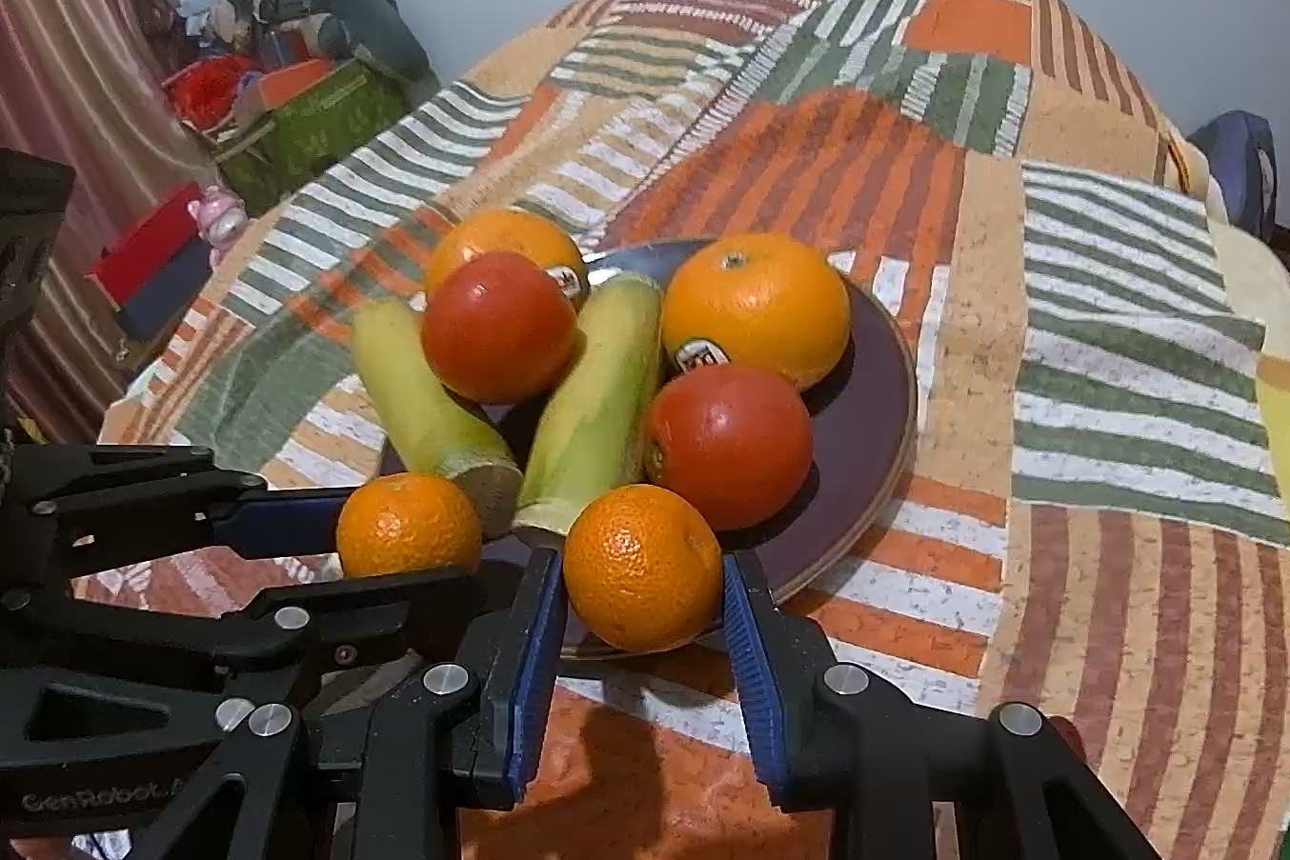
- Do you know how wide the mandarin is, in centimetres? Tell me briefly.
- Best guess: 3.2 cm.
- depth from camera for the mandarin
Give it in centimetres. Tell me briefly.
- Maybe 11.0 cm.
